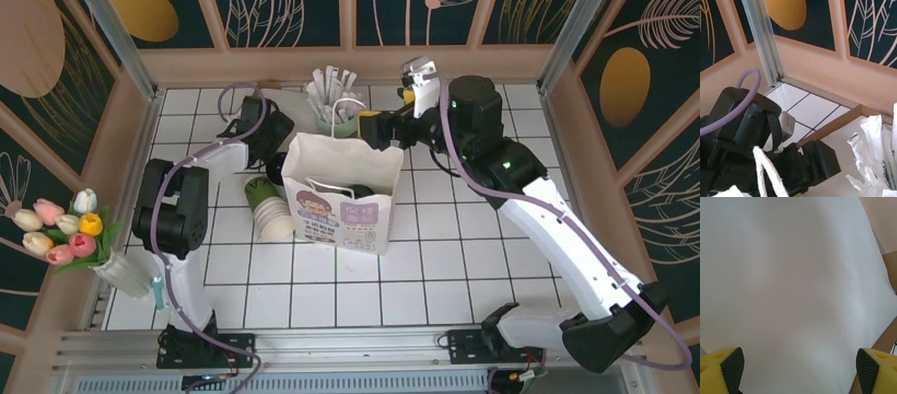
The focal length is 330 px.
Operator: I want to know how far the point at (x=751, y=193) is from the camera. Answer in millimetres.
Robot: approx. 398 millimeters
Operator: Roughly how far is the point at (x=720, y=153) from the point at (x=847, y=31) in the actual scene (millimetres)?
Robot: approx. 438 millimeters
Operator: Determine the distance from the point at (x=816, y=49) to the point at (x=800, y=141). Answer in millimetres.
Robot: approx. 257 millimeters
Operator: Is the point at (x=870, y=45) farther from the camera than the point at (x=806, y=161), or is it the other way around?
Robot: the point at (x=870, y=45)
Operator: Find the depth of the point at (x=720, y=153). Answer in millimetres.
Robot: approx. 344 millimeters
